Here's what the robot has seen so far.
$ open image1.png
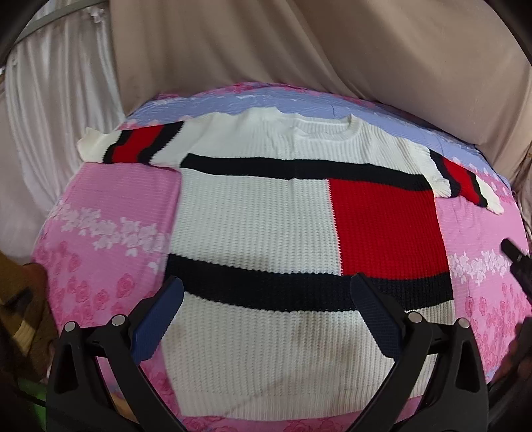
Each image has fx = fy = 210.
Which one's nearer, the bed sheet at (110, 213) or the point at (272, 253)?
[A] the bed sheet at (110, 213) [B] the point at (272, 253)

[B]

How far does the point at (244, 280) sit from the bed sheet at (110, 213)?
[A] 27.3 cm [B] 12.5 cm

[A]

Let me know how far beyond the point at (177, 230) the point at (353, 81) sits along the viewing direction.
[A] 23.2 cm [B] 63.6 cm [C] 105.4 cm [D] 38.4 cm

[A]

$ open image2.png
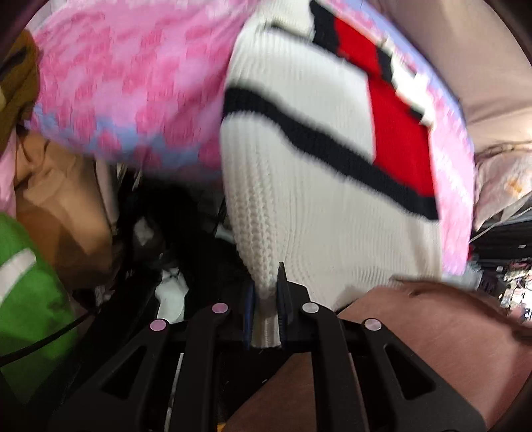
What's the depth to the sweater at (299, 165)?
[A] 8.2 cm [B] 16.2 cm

[B]

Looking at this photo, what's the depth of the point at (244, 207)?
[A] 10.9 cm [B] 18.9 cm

[A]

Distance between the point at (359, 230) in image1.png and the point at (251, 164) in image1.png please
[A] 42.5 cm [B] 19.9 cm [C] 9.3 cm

[B]

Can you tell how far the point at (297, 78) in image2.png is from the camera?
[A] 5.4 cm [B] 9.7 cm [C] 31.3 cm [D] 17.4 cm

[D]

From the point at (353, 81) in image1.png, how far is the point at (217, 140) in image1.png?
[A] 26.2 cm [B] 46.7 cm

[B]

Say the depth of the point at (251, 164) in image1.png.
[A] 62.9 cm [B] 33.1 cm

[B]

